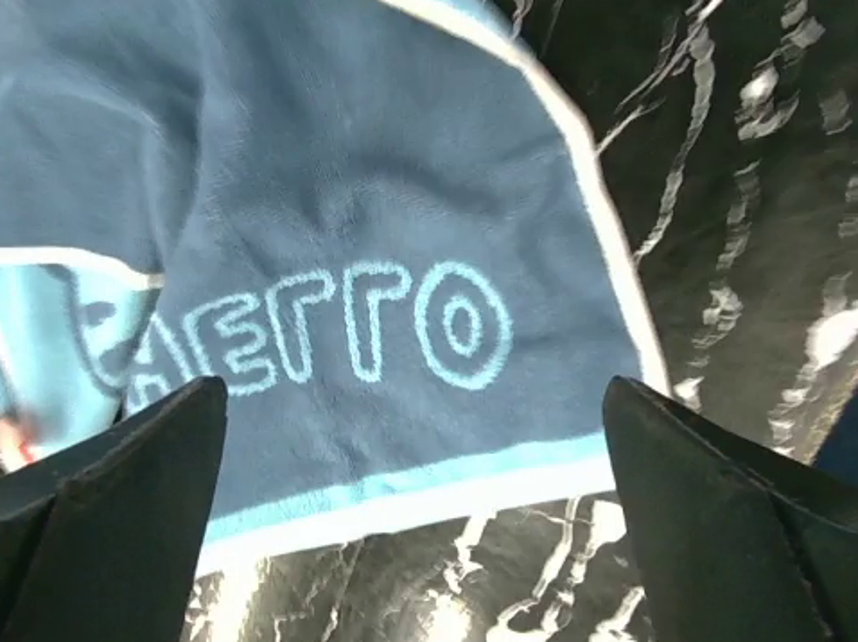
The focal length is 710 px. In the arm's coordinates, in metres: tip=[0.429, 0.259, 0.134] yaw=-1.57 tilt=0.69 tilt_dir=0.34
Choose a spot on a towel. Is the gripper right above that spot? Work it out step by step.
Towel: pixel (253, 147)
Where the gripper would land: (501, 286)
Gap right in the image: about -0.080 m
Gap up in the image: about 0.051 m
Image right, in the arm's axes = (cos(yaw), sin(yaw)) = (cos(-1.57), sin(-1.57)) = (0.001, -1.000)
Image up, in the arm's axes = (-sin(yaw), cos(yaw)) = (1.000, 0.001)
Move = gap right * image right + gap up * image up = -0.080 * (0.001, -1.000) + 0.051 * (1.000, 0.001) = (0.051, 0.080) m
New position = tip + move = (0.429, 0.259) + (0.051, 0.080) = (0.480, 0.339) m
Length of the move = sqrt(0.051^2 + 0.080^2) = 0.095 m
Lined up (within 0.02 m)? 0.095 >= 0.02, so no
